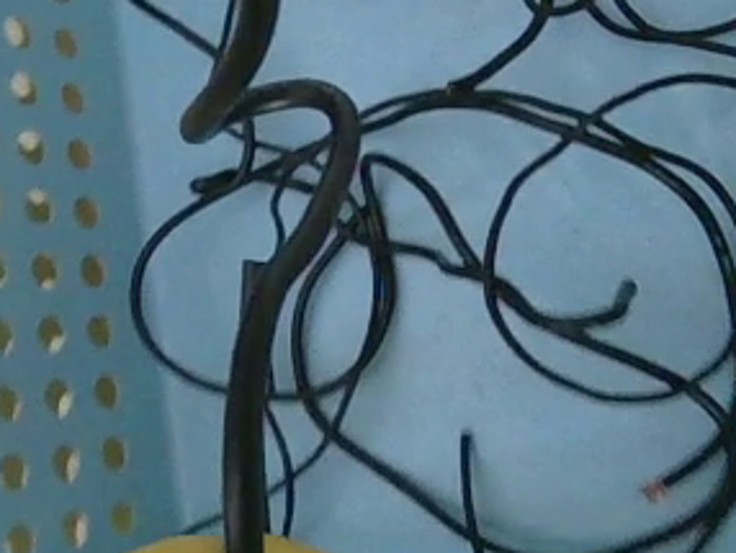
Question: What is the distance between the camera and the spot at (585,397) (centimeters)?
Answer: 20.7

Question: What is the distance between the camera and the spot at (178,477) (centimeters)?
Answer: 25.1

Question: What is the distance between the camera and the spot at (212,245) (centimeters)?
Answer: 24.6

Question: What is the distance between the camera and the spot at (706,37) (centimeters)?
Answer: 19.6

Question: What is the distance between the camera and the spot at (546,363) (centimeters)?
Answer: 21.1

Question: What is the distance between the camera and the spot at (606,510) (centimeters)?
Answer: 20.6

